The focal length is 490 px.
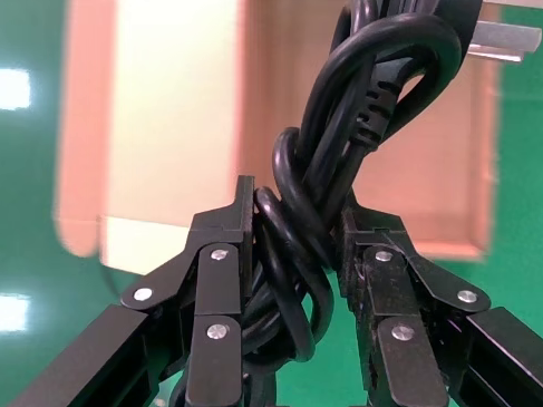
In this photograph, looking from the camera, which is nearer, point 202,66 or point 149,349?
point 149,349

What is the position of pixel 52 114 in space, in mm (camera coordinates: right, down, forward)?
(-217, -89, 476)

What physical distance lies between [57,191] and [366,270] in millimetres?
431

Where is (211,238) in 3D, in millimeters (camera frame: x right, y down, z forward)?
(-16, 9, 128)

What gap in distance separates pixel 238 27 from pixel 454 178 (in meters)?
0.202

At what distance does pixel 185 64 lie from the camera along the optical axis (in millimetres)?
393

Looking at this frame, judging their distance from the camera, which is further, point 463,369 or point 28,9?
point 28,9

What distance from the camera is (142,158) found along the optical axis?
420 millimetres

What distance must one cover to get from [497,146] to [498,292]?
0.110m

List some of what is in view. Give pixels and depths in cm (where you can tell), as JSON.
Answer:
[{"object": "coiled black power cord", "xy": [350, 86]}, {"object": "box", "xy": [449, 185], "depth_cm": 37.1}]

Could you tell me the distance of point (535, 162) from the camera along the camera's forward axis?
0.360 meters

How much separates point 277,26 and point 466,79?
16.1cm

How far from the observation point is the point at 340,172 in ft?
0.458

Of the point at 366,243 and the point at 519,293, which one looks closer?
the point at 366,243

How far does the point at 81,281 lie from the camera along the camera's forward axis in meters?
0.471

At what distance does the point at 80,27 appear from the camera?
44.2 cm

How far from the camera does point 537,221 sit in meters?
0.360

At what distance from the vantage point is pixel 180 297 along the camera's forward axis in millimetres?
110
